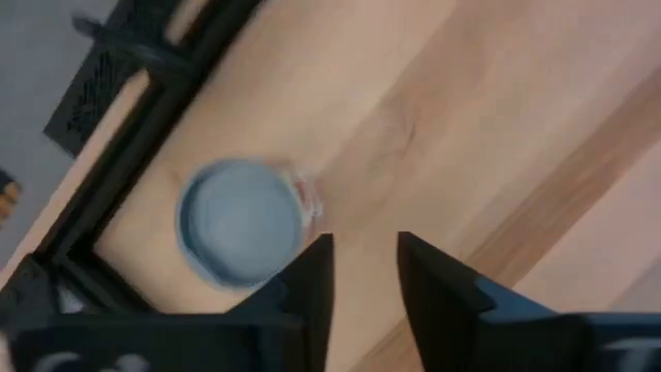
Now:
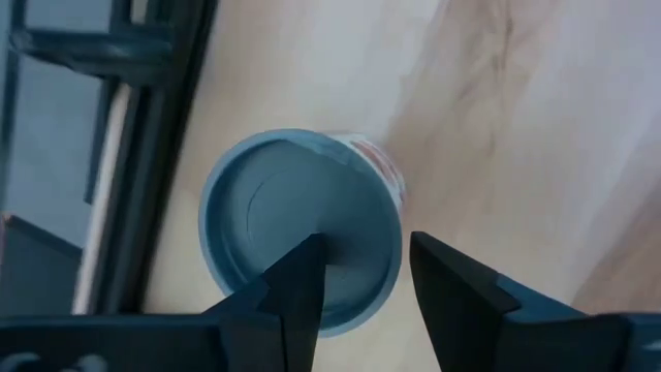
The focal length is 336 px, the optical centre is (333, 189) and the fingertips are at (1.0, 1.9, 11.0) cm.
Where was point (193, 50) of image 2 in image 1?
[202, 72]
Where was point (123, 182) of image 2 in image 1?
[126, 135]
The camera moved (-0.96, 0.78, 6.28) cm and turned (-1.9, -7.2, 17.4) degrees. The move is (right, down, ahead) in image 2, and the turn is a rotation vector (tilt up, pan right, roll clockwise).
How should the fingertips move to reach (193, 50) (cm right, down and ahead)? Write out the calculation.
Match in image 1: (202, 72)
Lens distortion: small
Corrected for the turn = (202, 72) rotated by (1.9, 7.2, -17.4) degrees = (218, 102)
Disparity in y = 102 - 50 = 52 px
Pixels from centre = 102 - 189 = -87 px
Depth = (focal length · move down - pixels from centre · move ahead) / disparity = (336 · 0.78 - (-87) · 6.28) / 52 = (262.08 - (-546.36)) / 52 = 808.44 / 52 = 15.5 cm
Right of the camera = (x - centre x) · depth / focal length = (193 - 333) · 15.5 / 336 = -6.5 cm
Down from the camera = (y - centre y) · depth / focal length = (50 - 189) · 15.5 / 336 = -6.4 cm
From the fingertips = (right, down, depth) - fingertips = (-6.5, -6.4, 15.5) - (1.0, 1.9, 11.0) = (-7.5, -8.3, 4.5) cm
Is that point where the fingertips would close? no
